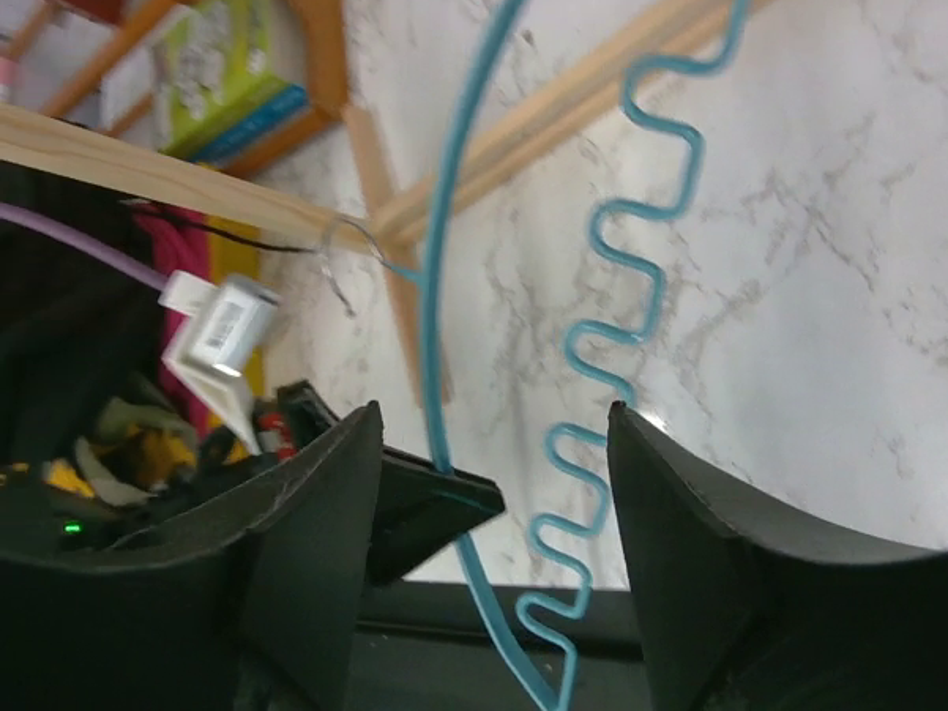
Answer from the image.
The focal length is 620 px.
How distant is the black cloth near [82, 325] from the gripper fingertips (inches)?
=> about 15.4 in
